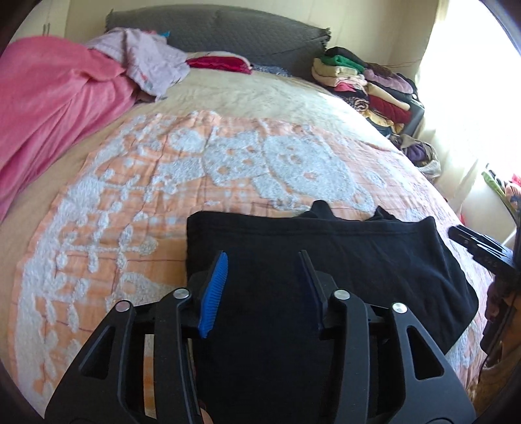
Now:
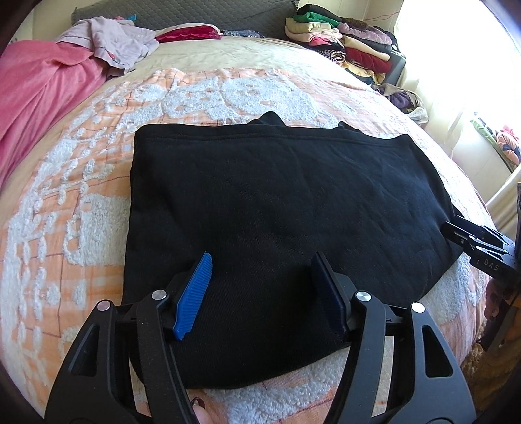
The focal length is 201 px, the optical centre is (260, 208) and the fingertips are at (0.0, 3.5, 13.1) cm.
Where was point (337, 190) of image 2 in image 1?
[375, 294]
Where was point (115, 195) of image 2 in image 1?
[164, 282]
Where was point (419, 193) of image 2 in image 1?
[435, 285]
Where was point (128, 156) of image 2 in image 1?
[174, 231]
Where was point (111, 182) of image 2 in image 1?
[157, 264]
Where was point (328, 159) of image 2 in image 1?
[370, 258]
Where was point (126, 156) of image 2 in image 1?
[172, 232]
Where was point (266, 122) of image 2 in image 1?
[320, 215]
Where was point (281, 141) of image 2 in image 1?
[333, 239]
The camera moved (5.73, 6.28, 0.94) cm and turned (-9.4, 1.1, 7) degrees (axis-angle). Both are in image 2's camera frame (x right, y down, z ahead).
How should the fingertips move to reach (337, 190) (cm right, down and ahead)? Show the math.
Match in image 1: (375, 294)
Lens distortion: too large to triangulate
Estimated depth ≈ 17.3 cm
Right of the camera ≈ 7.0 cm
Down from the camera ≈ -1.6 cm
From the fingertips = (right, down, depth) - fingertips = (7.0, -1.6, 17.3) - (0.0, 3.5, 13.1) = (7.0, -5.1, 4.2) cm
If I closed now, would that point be between the fingertips? no
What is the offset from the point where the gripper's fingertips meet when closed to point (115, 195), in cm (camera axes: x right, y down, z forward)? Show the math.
Match in image 1: (164, 282)
Lens distortion: too large to triangulate
Estimated depth ≈ 15.6 cm
Right of the camera ≈ -13.9 cm
Down from the camera ≈ -1.2 cm
From the fingertips = (right, down, depth) - fingertips = (-13.9, -1.2, 15.6) - (0.0, 3.5, 13.1) = (-13.9, -4.7, 2.5) cm
If I closed now, would that point be between the fingertips? no
